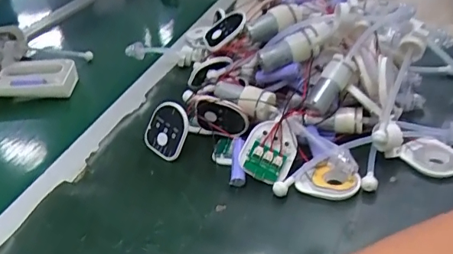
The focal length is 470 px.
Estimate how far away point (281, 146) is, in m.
0.446
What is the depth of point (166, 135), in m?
0.493
